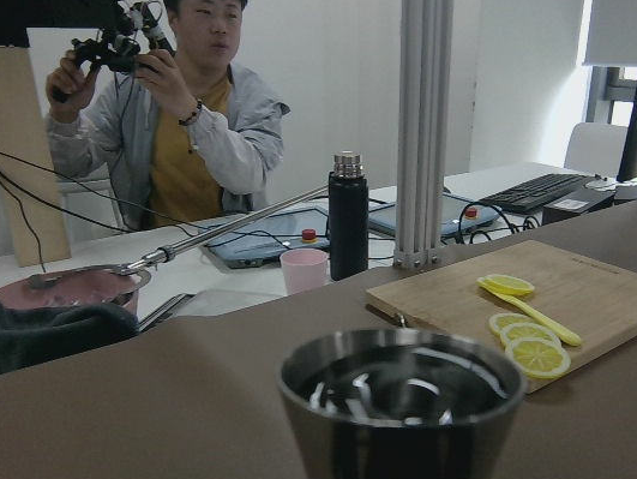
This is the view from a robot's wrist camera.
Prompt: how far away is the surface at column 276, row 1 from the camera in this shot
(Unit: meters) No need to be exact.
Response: 2.63 meters.

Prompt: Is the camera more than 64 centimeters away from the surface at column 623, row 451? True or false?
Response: False.

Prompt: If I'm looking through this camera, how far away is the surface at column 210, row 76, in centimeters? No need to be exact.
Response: 138 centimeters.

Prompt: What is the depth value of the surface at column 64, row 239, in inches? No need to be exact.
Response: 44 inches.

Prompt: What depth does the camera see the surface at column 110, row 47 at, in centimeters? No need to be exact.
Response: 109 centimeters.

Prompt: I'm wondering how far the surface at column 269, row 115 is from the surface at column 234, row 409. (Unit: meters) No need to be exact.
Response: 1.05 meters.

